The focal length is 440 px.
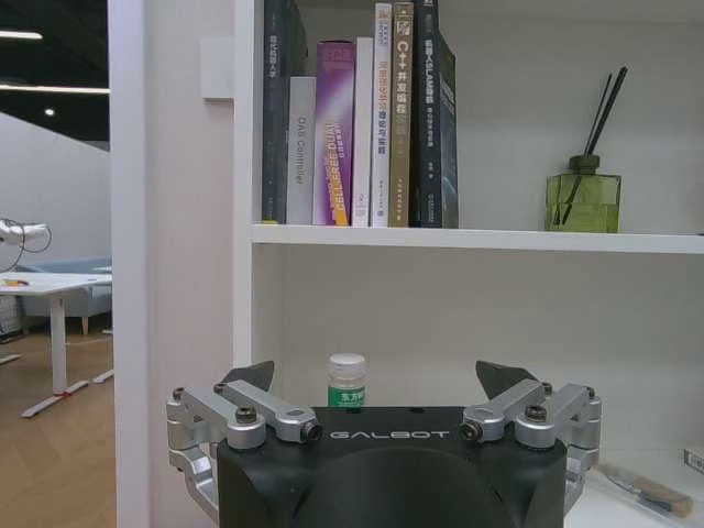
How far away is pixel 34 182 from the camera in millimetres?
4308

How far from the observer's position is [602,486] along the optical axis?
0.577m

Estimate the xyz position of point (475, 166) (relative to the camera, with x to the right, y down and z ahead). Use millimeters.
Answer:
(183, -155, 648)

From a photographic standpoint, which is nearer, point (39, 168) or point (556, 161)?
point (556, 161)

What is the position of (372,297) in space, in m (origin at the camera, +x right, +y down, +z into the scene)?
(0.029, 0.042, 0.664)

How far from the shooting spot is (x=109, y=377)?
314.1 cm

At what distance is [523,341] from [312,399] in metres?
0.340

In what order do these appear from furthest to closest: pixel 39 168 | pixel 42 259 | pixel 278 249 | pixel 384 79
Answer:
pixel 39 168 → pixel 42 259 → pixel 278 249 → pixel 384 79

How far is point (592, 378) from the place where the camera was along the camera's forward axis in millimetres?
686

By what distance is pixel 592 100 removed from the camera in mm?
647

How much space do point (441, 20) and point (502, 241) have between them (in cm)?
39.1

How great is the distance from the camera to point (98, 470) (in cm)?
194.4

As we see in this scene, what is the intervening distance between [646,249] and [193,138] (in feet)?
1.931

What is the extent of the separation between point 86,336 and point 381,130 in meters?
4.804

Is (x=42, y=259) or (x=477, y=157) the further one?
(x=42, y=259)

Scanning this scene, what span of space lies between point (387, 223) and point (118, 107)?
0.454 m

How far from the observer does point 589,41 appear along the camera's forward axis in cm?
63.7

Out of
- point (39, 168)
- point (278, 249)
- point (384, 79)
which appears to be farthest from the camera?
point (39, 168)

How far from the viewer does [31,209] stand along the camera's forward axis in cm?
424.2

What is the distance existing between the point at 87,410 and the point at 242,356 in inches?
106.48

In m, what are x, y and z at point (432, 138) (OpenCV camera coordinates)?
(0.085, -0.141, 0.463)

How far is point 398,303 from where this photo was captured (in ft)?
2.185

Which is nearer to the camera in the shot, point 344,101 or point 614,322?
point 344,101
